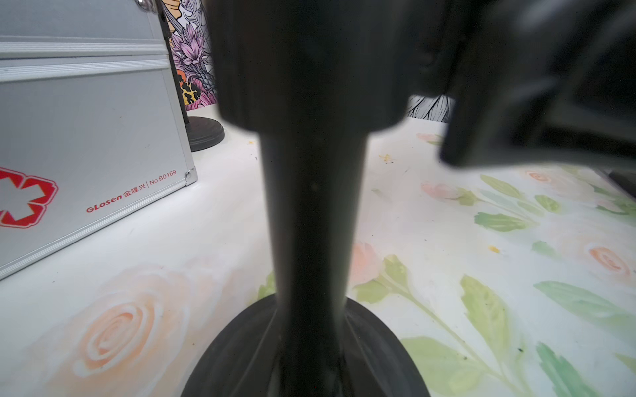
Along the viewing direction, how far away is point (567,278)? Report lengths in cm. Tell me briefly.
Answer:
The camera is 17 centimeters from point (567,278).
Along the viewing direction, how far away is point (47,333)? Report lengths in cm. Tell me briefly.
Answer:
The camera is 13 centimeters from point (47,333).
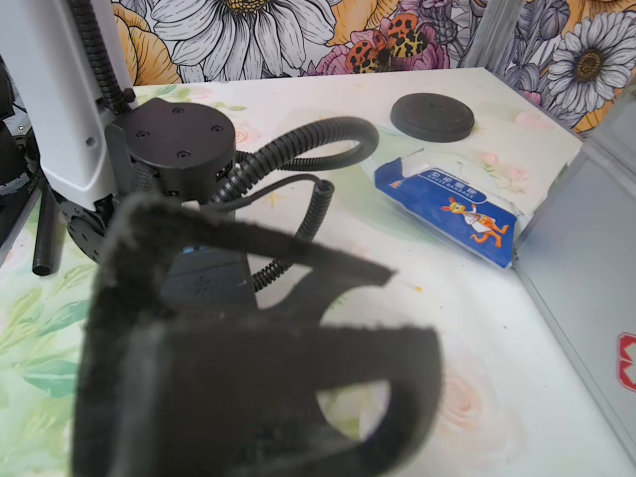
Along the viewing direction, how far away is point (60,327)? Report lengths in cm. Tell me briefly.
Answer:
The camera is 25 centimeters from point (60,327).
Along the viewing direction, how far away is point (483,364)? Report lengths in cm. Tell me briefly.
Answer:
The camera is 28 centimeters from point (483,364).
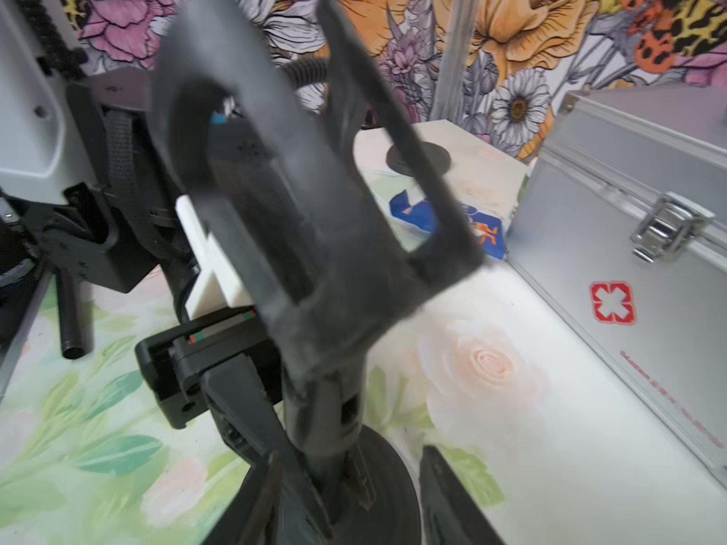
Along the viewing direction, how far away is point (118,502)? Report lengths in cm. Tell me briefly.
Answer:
The camera is 18 centimeters from point (118,502).
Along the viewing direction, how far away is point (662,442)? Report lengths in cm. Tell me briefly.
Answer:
The camera is 23 centimeters from point (662,442).
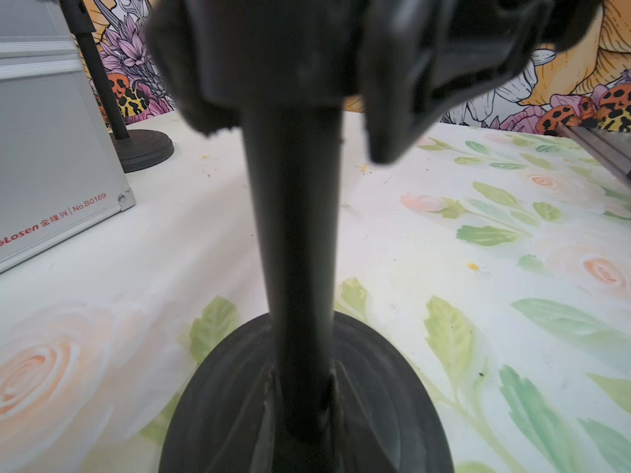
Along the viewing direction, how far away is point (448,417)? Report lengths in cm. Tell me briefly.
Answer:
The camera is 13 centimeters from point (448,417).
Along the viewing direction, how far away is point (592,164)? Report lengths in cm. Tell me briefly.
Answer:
The camera is 36 centimeters from point (592,164).
